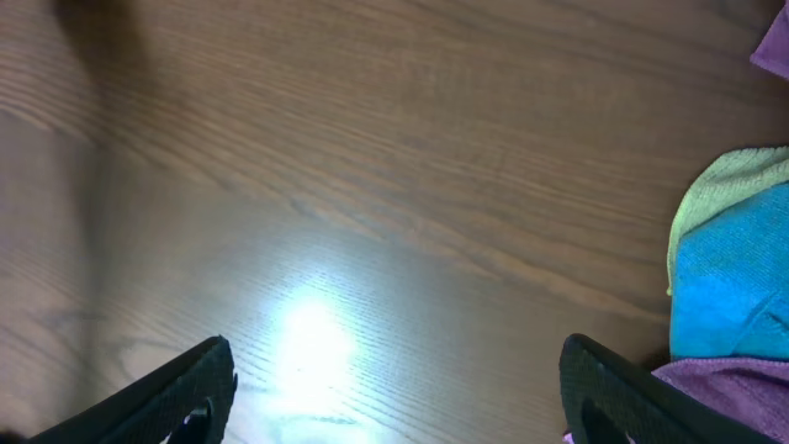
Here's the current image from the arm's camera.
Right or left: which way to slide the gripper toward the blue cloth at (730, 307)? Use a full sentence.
To grasp the blue cloth at (730, 307), the jaws have to slide right.
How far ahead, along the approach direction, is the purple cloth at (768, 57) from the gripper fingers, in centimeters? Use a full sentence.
The approach depth from the fingertips to the purple cloth at (768, 57) is about 24.0 centimeters.
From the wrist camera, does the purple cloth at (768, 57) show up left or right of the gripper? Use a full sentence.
To center on the purple cloth at (768, 57), the arm must translate right.
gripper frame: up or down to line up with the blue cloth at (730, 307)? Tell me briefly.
Go down.
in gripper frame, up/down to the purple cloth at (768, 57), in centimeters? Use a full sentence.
In the gripper frame, the vertical correction needed to align with the purple cloth at (768, 57) is 5.9 centimeters up.
